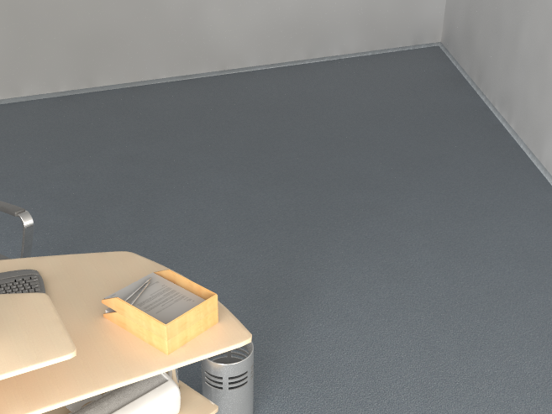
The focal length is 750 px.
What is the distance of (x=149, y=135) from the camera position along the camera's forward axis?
5.78 metres

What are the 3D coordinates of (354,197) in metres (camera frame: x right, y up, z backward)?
(0.52, 0.06, -4.94)

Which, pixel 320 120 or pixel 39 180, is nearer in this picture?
pixel 39 180

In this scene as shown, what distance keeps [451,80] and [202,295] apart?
211 inches

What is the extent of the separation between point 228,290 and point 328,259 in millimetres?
646

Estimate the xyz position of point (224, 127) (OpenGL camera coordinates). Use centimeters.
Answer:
(-40, 63, -598)

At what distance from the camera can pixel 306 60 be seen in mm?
7557

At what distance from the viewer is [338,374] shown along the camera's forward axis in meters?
3.36

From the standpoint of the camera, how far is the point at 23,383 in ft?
7.28

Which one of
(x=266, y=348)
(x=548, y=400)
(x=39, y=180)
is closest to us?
(x=548, y=400)

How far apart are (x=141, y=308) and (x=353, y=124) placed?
3957 millimetres

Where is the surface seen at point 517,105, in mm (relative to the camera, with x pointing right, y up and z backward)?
(1955, 822, -5933)

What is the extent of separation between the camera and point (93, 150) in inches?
217

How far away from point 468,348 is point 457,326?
17 centimetres

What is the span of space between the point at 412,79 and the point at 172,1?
2356 millimetres

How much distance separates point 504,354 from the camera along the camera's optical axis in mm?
3502

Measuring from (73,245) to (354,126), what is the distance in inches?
104

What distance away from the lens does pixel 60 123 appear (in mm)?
5957

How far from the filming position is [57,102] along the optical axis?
6366 millimetres

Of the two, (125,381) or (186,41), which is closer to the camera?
(125,381)

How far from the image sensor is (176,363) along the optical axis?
231 centimetres

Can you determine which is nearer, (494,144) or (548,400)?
(548,400)

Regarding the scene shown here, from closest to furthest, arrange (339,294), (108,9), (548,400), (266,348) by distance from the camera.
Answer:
(548,400)
(266,348)
(339,294)
(108,9)
